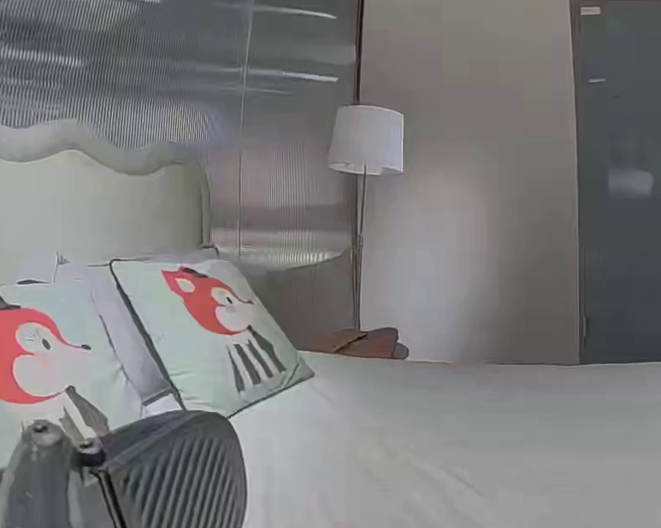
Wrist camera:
Q: Under 1 foot from the camera, point (205, 332)? Format: JSON
A: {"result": false}
Q: What's the z-distance of point (569, 26) from the camera, in feet? Format: JSON
A: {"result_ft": 8.1}
Q: Which is at less depth: point (632, 485) or point (362, 190)? Format: JSON
A: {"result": "point (632, 485)"}
Q: camera to point (517, 103) distance pls
[feet] Format: JSON
A: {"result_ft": 8.7}
Q: Is point (413, 393) set back farther from the camera than point (271, 285)? Format: JSON
A: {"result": false}
